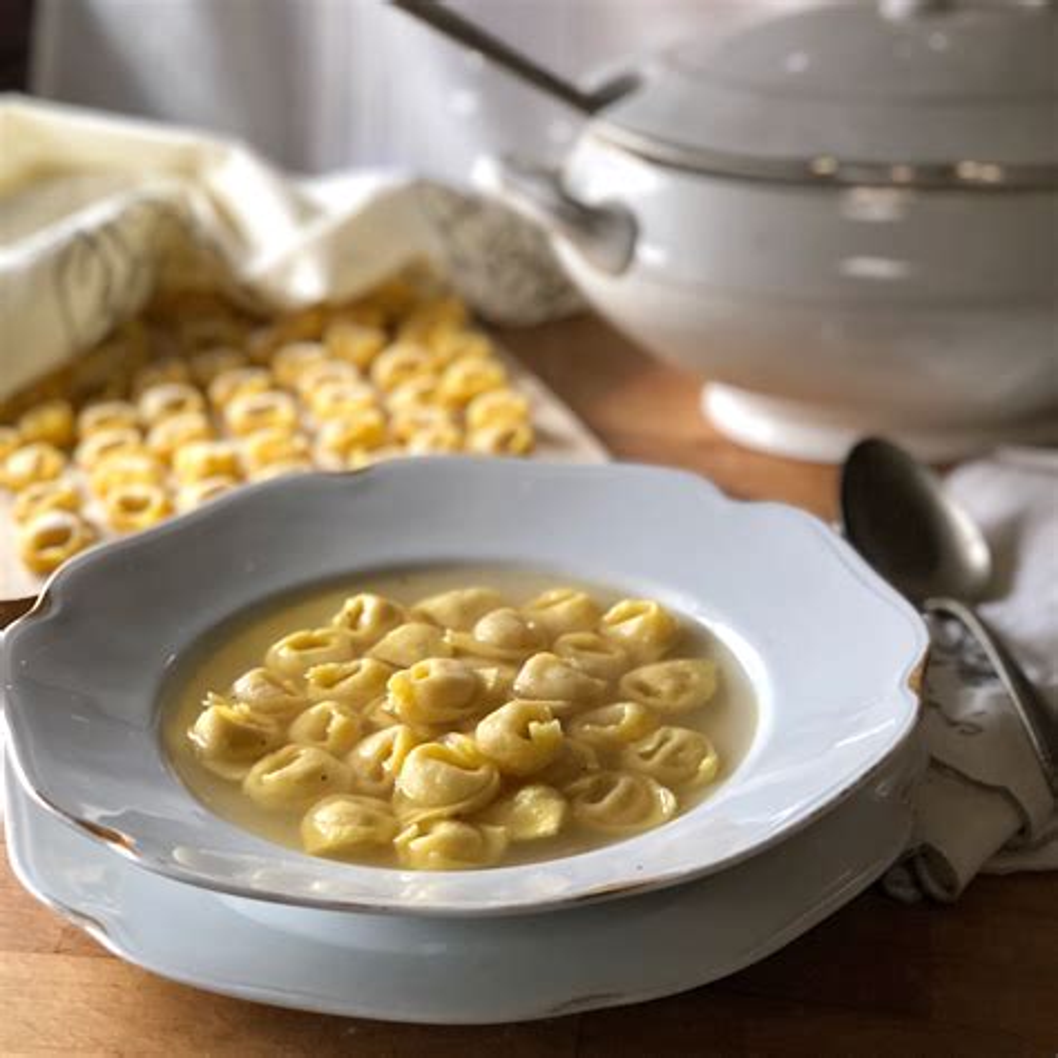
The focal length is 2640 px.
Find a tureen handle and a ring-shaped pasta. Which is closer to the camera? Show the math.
Tureen handle: pixel (561, 210), depth: about 97.7 cm
Ring-shaped pasta: pixel (449, 844), depth: about 68.1 cm
Depths: 68.1 < 97.7
Closer: ring-shaped pasta
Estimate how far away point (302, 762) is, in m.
0.72
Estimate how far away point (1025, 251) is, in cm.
92.0
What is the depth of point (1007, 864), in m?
0.74
